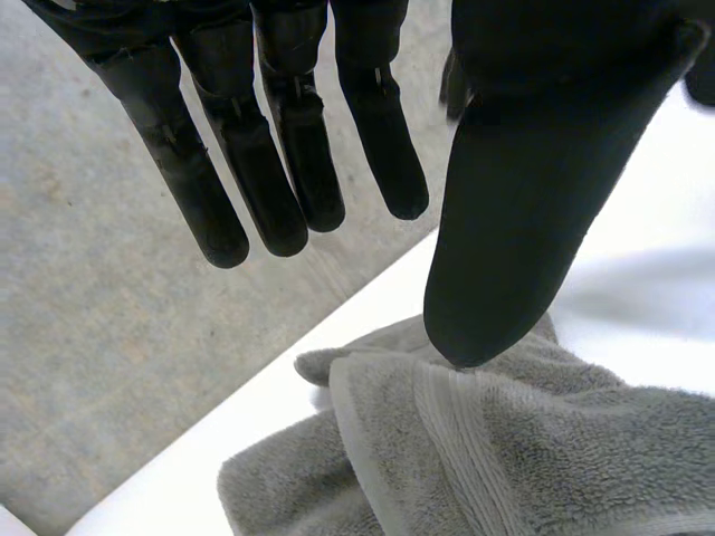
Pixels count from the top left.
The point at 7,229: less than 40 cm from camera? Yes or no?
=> No.
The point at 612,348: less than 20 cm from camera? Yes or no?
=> No.
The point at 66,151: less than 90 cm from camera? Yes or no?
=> Yes.
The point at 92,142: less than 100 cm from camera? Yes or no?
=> Yes.
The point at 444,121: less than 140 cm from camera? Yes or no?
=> Yes.
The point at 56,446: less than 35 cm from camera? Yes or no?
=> No.
